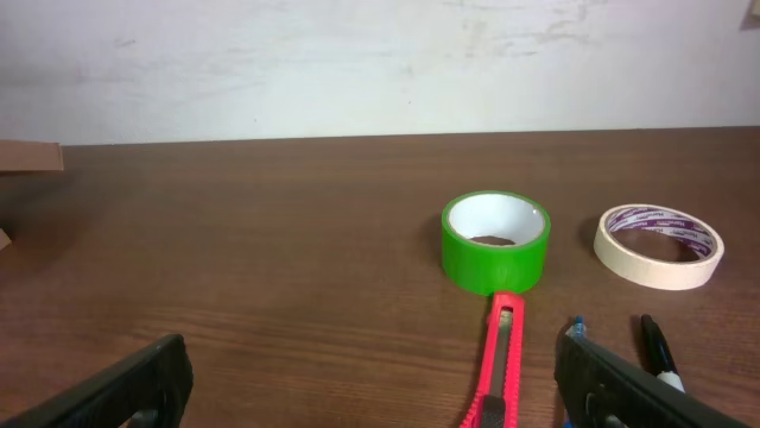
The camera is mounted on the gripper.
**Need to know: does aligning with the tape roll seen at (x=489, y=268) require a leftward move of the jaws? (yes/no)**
No

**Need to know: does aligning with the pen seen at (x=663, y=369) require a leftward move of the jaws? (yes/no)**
No

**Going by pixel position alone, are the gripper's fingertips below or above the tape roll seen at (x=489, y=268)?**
The gripper's fingertips appear below the tape roll seen at (x=489, y=268) in the frame.

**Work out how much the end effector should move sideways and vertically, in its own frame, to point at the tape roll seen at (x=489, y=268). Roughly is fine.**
The in-plane displacement from the gripper axis to the tape roll seen at (x=489, y=268) amounts to 9 cm right and 10 cm down.

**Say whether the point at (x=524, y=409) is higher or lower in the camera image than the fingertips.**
The point at (x=524, y=409) is lower in the camera image.

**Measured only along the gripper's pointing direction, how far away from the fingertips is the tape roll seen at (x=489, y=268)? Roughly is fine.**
The along-axis distance from the fingertips to the tape roll seen at (x=489, y=268) works out to 19 cm.

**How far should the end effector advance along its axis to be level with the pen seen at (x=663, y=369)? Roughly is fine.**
Looking down the gripper's axis, the fingertips are behind the pen seen at (x=663, y=369) by 11 cm.

